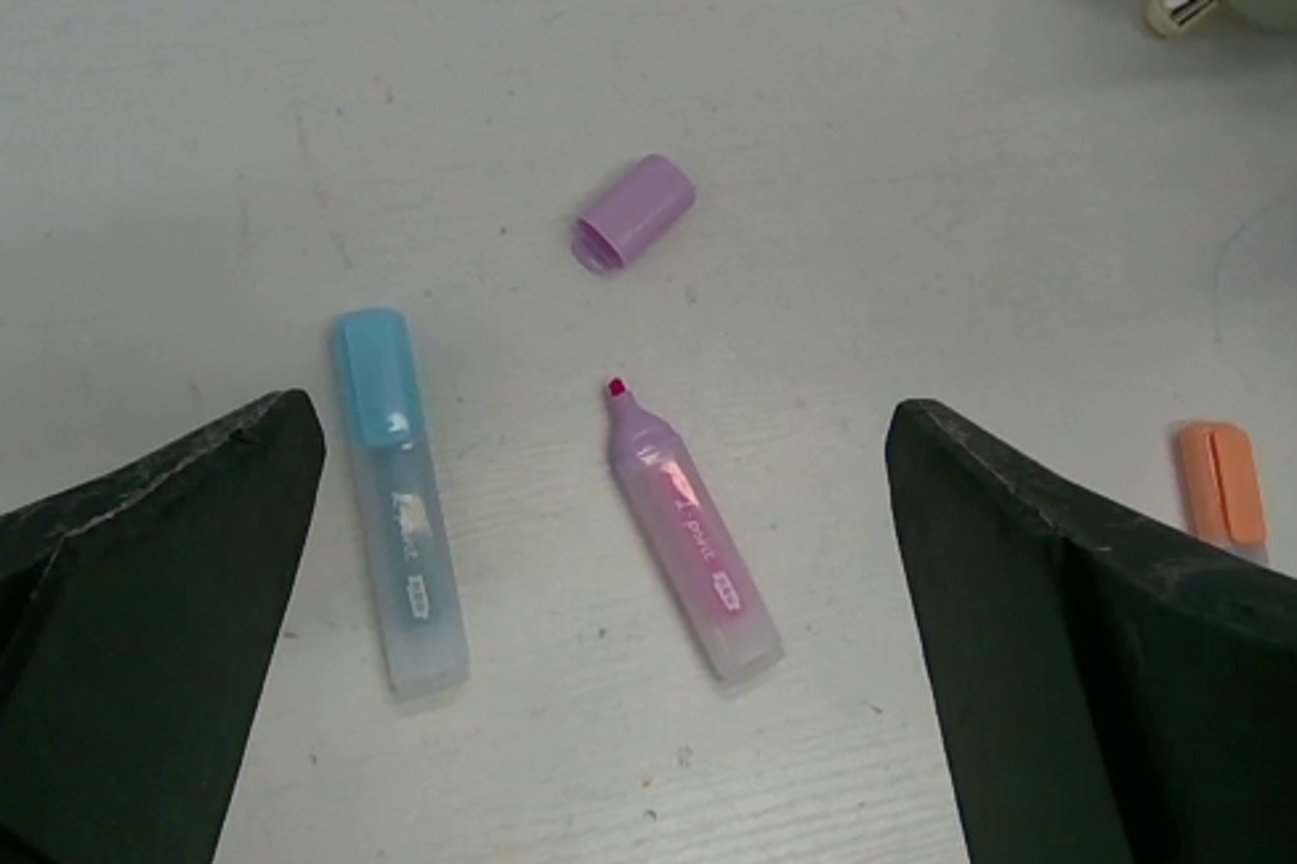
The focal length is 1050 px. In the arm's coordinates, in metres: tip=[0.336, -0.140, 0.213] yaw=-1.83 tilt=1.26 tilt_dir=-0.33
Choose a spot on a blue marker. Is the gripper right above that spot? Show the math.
Blue marker: at (410, 570)
Spot straight below the gripper: (475, 574)
Offset right in the image ≈ -0.020 m
Offset up in the image ≈ -0.001 m
Image right, in the arm's axes = (cos(yaw), sin(yaw)) = (cos(-1.83), sin(-1.83)) = (-0.256, -0.967)
Image up, in the arm's axes = (-sin(yaw), cos(yaw)) = (0.967, -0.256)
Move = offset right × image right + offset up × image up = -0.020 × (-0.256, -0.967) + (-0.001) × (0.967, -0.256) = (0.004, 0.020) m
New position = tip + move = (0.336, -0.140) + (0.004, 0.020) = (0.340, -0.120) m
Distance to move = √(0.004² + 0.020²) = 0.02040 m
Lined up (within 0.02 m)? 0.02040 ≥ 0.02, so no
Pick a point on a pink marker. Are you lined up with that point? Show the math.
Pink marker: at (652, 466)
Spot straight below the gripper: (475, 574)
Offset right in the image ≈ 0.053 m
Offset up in the image ≈ 0.034 m
Image right, in the arm's axes = (cos(yaw), sin(yaw)) = (cos(-1.83), sin(-1.83)) = (-0.256, -0.967)
Image up, in the arm's axes = (-sin(yaw), cos(yaw)) = (0.967, -0.256)
Move = offset right × image right + offset up × image up = 0.053 × (-0.256, -0.967) + 0.034 × (0.967, -0.256) = (0.019, -0.060) m
New position = tip + move = (0.336, -0.140) + (0.019, -0.060) = (0.355, -0.200) m
Distance to move = √(0.019² + (-0.060)²) = 0.063 m
Lined up (within 0.02 m)? 0.063 ≥ 0.02, so no
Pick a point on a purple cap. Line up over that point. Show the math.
Purple cap: at (652, 192)
Spot straight below the gripper: (475, 574)
Offset right in the image ≈ 0.050 m
Offset up in the image ≈ 0.127 m
Image right, in the arm's axes = (cos(yaw), sin(yaw)) = (cos(-1.83), sin(-1.83)) = (-0.256, -0.967)
Image up, in the arm's axes = (-sin(yaw), cos(yaw)) = (0.967, -0.256)
Move = offset right × image right + offset up × image up = 0.050 × (-0.256, -0.967) + 0.127 × (0.967, -0.256) = (0.110, -0.081) m
New position = tip + move = (0.336, -0.140) + (0.110, -0.081) = (0.446, -0.221) m
Distance to move = √(0.110² + (-0.081)²) = 0.137 m
Lined up to begin with (within 0.02 m)? 0.137 ≥ 0.02, so no
